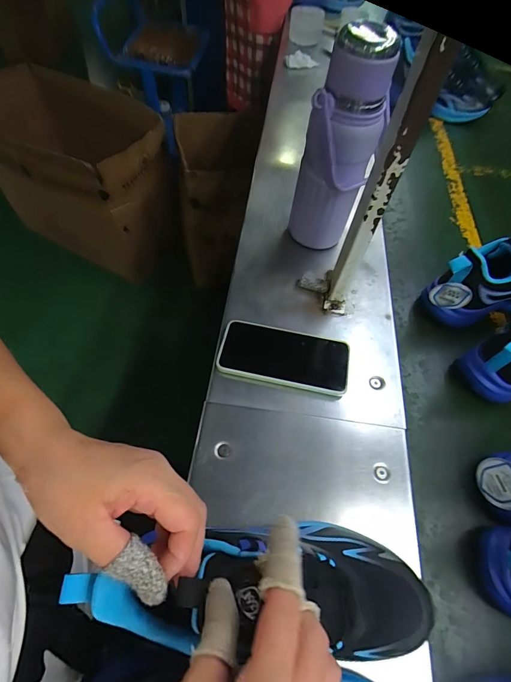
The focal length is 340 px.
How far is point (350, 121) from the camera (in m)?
0.422
